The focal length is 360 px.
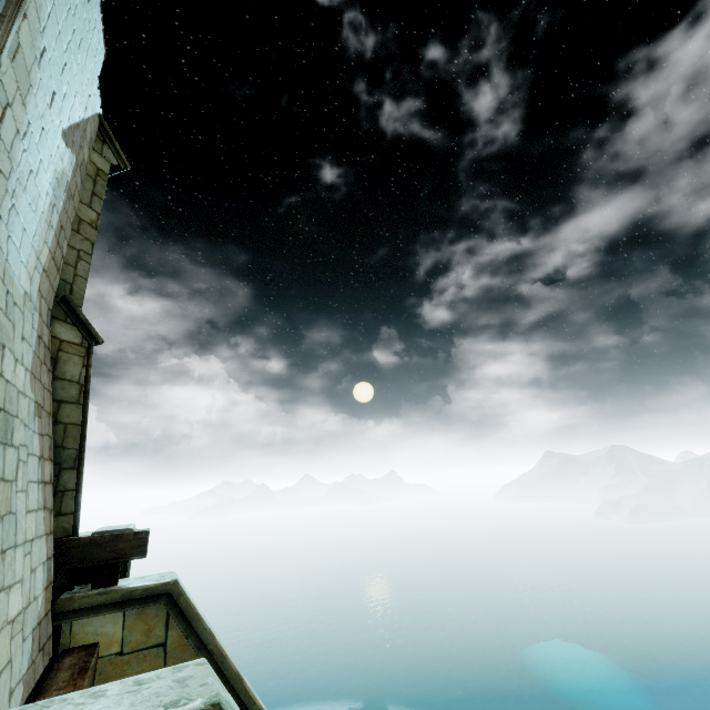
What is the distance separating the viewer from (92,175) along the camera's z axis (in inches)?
289

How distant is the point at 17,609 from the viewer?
3920mm

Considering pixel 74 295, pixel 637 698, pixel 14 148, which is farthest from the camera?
pixel 637 698

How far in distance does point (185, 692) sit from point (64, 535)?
4738mm

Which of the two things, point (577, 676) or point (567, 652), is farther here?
point (567, 652)

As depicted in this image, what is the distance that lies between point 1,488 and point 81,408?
297 cm

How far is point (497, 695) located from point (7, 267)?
10911 cm

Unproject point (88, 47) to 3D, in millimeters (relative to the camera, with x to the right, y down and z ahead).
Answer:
(-4782, -5518, 6363)

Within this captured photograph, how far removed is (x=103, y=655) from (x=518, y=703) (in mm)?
101115

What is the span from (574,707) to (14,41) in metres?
98.6

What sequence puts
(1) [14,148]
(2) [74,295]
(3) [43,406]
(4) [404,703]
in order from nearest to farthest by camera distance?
(1) [14,148], (3) [43,406], (2) [74,295], (4) [404,703]

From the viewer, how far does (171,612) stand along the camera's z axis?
5910mm

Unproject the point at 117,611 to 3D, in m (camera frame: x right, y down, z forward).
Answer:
(-3.75, 4.05, 5.60)

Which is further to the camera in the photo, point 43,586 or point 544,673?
point 544,673

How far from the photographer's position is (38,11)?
14.1 feet

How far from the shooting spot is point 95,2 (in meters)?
6.47

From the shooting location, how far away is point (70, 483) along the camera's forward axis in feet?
19.7

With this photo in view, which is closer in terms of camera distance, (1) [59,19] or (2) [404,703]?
(1) [59,19]

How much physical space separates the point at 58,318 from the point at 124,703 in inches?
236

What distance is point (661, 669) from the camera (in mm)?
75062

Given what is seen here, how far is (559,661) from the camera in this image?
73.4 metres

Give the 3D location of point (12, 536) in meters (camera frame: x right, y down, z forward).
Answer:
(-3.76, 1.99, 3.90)

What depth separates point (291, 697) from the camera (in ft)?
254
